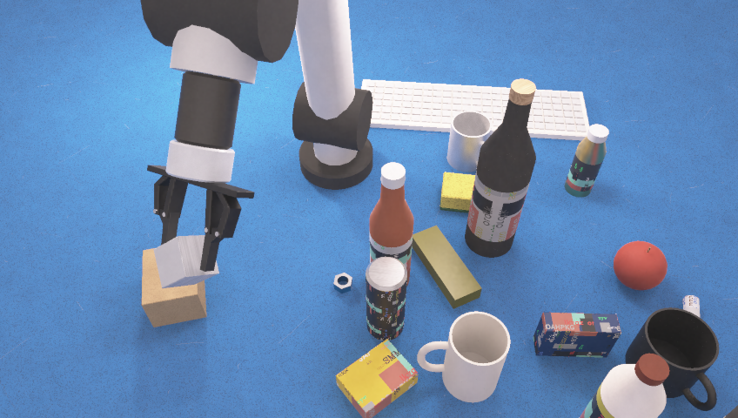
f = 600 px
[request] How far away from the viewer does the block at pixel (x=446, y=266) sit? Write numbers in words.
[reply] thirty-five inches
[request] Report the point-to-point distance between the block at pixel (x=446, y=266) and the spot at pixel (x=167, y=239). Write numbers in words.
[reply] eighteen inches
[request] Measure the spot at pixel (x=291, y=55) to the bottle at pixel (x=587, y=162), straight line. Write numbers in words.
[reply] twenty-six inches
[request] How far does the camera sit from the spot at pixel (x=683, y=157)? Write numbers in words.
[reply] forty-three inches
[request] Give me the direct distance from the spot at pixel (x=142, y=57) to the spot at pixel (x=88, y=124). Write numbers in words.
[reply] nine inches
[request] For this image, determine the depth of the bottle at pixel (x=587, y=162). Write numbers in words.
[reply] thirty-eight inches
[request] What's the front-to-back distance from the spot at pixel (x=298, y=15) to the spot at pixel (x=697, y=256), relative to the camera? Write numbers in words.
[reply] six inches
